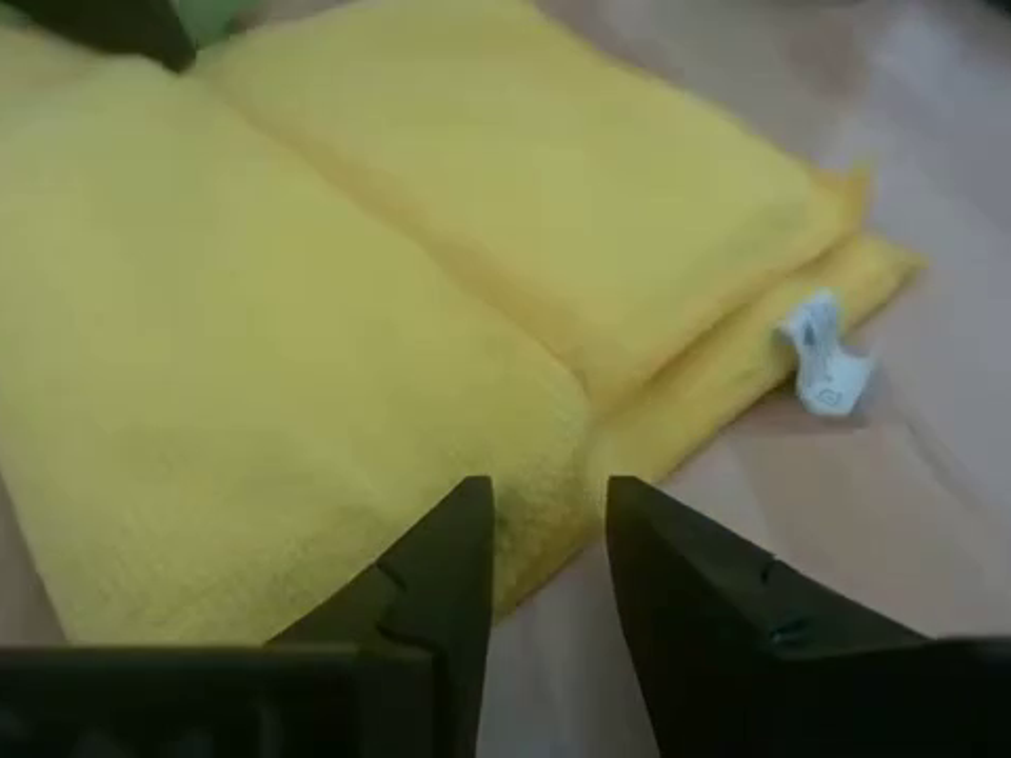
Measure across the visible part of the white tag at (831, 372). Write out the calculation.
True span ≈ 2.4 cm
Edge pixels: (795, 307), (852, 408)
Apparent span = sqrt((852 - 795)^2 + (408 - 307)^2) = 116 px
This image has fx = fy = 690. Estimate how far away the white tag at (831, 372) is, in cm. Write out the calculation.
Distance = focal length * true span / apparent span = 690 * 2.4 / 116 = 14.3 cm
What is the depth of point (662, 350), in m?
0.137
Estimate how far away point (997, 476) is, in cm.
13.1
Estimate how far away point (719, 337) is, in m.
0.144
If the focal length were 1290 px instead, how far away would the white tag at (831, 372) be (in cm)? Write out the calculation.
Distance = focal length * true span / apparent span = 1290 * 2.4 / 116 = 26.7 cm
